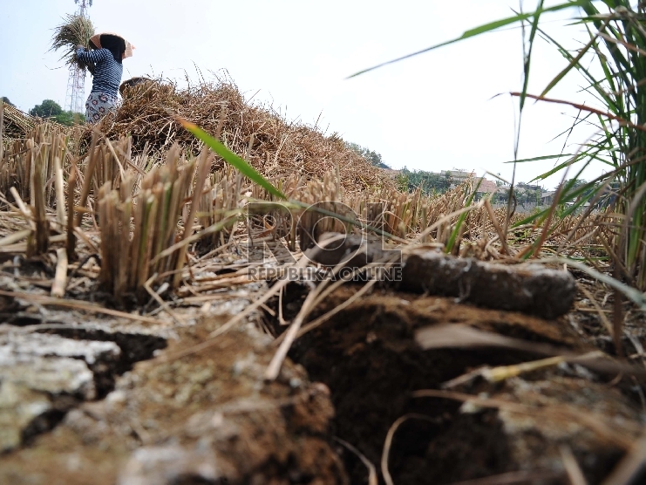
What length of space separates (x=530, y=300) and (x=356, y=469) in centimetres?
45

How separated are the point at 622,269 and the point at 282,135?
4.00 meters

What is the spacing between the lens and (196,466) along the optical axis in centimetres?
44

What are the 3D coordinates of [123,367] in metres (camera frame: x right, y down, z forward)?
(-0.36, 0.22, 0.72)

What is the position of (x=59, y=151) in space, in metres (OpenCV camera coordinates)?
(-1.00, -0.35, 1.54)

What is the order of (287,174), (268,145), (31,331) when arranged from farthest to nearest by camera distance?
(268,145)
(287,174)
(31,331)

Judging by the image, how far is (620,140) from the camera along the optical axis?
1.13 metres

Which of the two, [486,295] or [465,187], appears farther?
[465,187]

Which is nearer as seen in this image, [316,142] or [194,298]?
[194,298]

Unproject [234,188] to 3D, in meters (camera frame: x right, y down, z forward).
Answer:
(-0.31, -0.19, 1.41)

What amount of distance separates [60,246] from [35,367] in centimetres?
49

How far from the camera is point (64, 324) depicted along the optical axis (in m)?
0.76

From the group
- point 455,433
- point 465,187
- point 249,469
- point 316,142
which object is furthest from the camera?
point 316,142

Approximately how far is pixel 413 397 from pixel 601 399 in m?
0.28

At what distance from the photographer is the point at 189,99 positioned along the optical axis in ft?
15.1

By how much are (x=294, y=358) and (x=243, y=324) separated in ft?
0.43

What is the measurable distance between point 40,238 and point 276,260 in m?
0.57

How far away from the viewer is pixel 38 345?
2.19ft

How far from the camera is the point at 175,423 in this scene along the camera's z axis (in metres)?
0.53

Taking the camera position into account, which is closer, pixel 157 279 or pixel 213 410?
pixel 213 410

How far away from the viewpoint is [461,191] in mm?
2804

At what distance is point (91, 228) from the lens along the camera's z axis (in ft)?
4.21

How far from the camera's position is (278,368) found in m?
0.61
